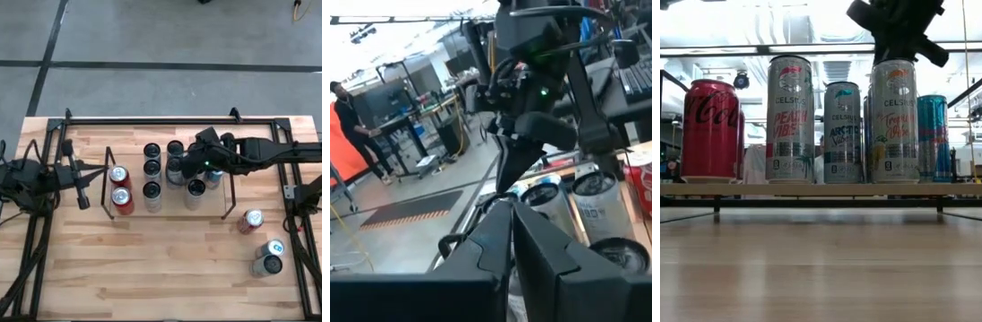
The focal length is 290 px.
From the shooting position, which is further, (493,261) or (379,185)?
(379,185)

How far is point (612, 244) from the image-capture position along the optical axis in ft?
0.830

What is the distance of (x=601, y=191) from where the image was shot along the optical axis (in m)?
0.337

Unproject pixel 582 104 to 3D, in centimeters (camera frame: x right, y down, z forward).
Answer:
(20.3, -12.4, 65.0)

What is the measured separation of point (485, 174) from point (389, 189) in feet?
6.057

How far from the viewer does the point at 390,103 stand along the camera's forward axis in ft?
13.899

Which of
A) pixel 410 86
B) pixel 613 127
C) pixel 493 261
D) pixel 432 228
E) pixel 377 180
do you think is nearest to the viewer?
pixel 493 261

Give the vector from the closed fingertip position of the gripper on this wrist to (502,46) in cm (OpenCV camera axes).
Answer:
(0.4, -14.0, 19.4)

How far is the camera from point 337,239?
3479 millimetres

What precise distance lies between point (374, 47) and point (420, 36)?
32.78 inches

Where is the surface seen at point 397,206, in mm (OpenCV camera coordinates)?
(-1204, 581, 3691)

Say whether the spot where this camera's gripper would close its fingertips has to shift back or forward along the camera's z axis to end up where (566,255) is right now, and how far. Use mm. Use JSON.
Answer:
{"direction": "back", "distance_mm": 44}

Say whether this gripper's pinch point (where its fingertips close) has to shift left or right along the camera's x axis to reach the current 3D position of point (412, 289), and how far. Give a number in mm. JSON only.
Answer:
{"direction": "left", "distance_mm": 17}

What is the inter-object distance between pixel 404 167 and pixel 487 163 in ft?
5.045

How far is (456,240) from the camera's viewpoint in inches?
27.95

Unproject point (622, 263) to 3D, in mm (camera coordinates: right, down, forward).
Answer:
(105, 81, 231)

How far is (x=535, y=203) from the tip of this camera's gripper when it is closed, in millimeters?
273

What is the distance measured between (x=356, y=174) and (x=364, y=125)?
1.188 m

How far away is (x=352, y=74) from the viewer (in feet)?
16.070

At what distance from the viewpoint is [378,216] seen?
3.664 m

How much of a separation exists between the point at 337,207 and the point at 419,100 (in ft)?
7.058

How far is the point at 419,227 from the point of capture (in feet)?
9.591

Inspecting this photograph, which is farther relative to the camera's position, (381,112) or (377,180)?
(377,180)

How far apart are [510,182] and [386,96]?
13.875 feet

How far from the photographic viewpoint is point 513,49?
0.302 m

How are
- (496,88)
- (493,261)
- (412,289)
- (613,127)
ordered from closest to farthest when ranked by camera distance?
(412,289), (493,261), (496,88), (613,127)

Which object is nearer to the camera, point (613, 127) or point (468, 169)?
point (613, 127)
